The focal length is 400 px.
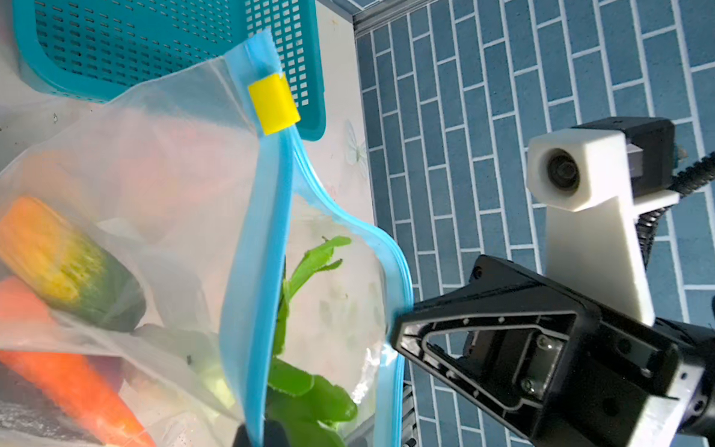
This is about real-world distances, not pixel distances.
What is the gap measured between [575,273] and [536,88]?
0.62 m

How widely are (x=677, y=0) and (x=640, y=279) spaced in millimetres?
654

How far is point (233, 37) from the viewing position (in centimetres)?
51.2

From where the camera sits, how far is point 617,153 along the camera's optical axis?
19.0 centimetres

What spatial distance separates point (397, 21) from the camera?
2.858ft

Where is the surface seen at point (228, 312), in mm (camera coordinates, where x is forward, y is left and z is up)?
(74, 25, -16)

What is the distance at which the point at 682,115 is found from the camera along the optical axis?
696 mm

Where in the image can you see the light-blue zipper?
[259, 261]

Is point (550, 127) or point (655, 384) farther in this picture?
point (550, 127)

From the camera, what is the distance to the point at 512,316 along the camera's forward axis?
0.21 m

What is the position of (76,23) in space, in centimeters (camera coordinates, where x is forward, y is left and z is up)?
(32.6, 26.7, 17.9)

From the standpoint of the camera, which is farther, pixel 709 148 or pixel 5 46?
pixel 709 148

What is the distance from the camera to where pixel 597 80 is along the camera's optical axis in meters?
0.74

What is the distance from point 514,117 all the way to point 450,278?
0.973 feet

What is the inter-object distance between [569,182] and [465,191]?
643mm

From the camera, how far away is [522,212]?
0.80 meters

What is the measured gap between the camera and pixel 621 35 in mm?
719

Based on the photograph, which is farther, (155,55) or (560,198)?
(155,55)
